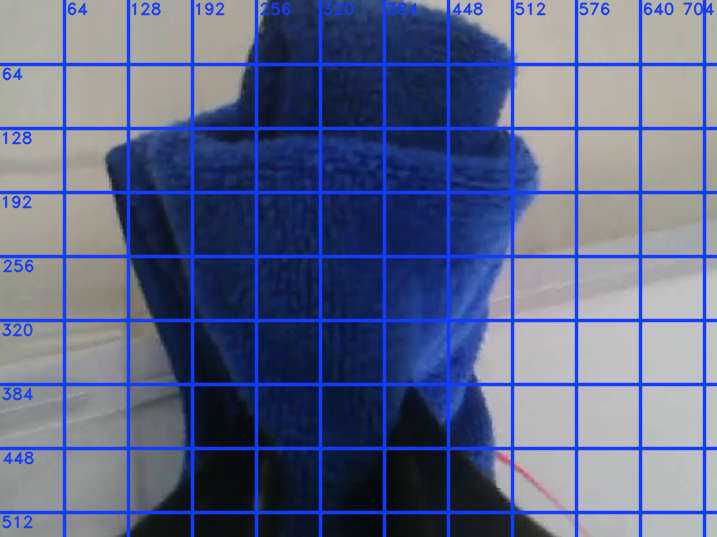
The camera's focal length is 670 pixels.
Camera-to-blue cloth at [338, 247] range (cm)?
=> 8 centimeters
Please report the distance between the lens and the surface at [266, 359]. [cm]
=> 9 centimeters
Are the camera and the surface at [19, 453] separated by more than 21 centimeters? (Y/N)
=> N
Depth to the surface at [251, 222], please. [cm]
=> 8 centimeters
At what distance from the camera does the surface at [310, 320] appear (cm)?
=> 9 centimeters
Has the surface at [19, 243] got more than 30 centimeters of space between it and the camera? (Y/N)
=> N
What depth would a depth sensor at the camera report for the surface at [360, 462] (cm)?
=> 9 centimeters
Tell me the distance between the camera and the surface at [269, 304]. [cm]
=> 9 centimeters
